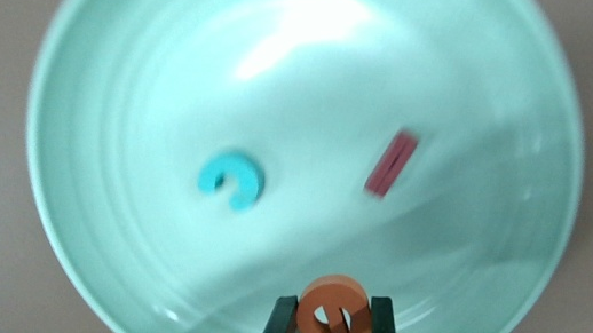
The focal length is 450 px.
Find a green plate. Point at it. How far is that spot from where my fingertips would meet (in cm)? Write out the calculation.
Where the fingertips would meet: at (332, 322), depth ~ 16.4 cm
Green plate: at (274, 26), depth ~ 16.4 cm
Forward = object depth - fingertip depth = 16.4 - 16.4 = 0.0 cm
Right of the fingertips ~ -2.2 cm
Down from the fingertips ~ -10.9 cm
Distance = sqrt(forward**2 + right**2 + down**2) = sqrt(0.0**2 + (-2.2)**2 + (-10.9)**2) = 11.1 cm
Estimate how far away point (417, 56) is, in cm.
16.6
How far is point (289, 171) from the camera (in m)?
0.175
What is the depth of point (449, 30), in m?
0.161
